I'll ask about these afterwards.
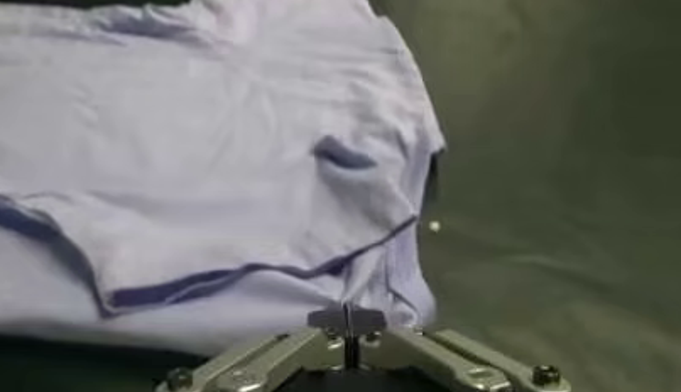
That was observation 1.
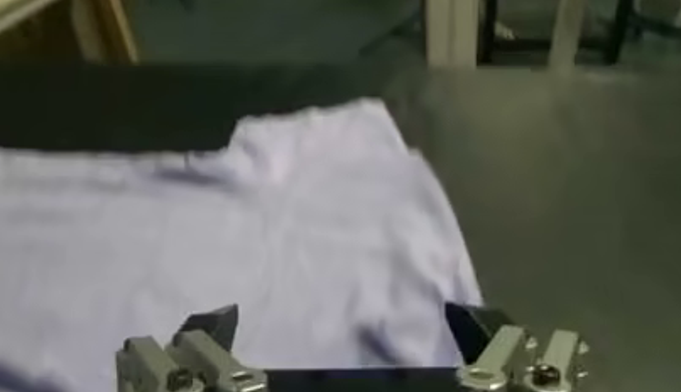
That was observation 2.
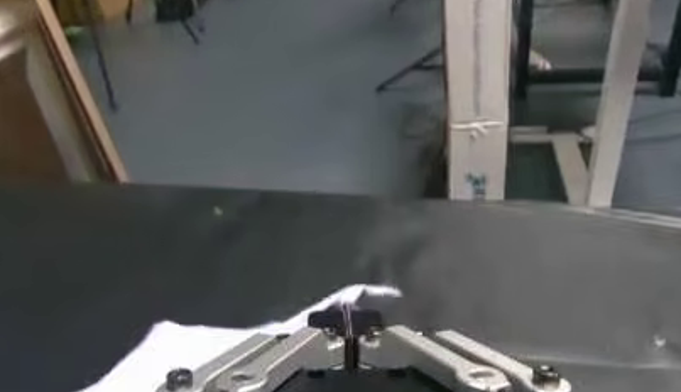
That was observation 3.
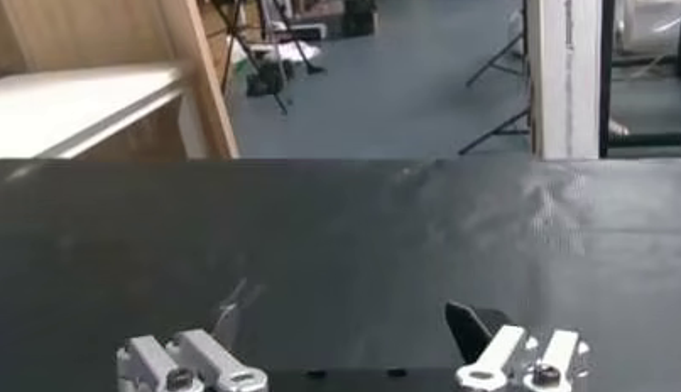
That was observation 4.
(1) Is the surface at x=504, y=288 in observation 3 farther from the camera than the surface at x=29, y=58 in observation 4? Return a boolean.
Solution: False
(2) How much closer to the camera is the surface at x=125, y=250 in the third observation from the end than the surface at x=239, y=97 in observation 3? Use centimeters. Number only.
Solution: 201.9
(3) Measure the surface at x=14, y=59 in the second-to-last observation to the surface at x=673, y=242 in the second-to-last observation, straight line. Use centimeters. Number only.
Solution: 115.2
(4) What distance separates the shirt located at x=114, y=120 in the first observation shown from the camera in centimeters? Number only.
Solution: 36.5
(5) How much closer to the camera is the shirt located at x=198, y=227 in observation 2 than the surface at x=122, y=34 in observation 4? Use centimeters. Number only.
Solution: 115.3
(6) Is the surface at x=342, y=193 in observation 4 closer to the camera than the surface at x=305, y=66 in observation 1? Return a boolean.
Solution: False
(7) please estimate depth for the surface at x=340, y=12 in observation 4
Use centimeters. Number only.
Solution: 530.4
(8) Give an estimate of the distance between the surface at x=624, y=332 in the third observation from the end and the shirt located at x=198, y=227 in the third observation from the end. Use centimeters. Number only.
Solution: 30.4
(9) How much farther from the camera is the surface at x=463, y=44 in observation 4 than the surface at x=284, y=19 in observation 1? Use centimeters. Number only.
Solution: 371.3
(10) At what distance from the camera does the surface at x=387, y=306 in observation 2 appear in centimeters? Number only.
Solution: 35.7
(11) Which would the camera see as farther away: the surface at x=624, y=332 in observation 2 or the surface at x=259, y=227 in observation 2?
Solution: surface at x=259, y=227 in observation 2
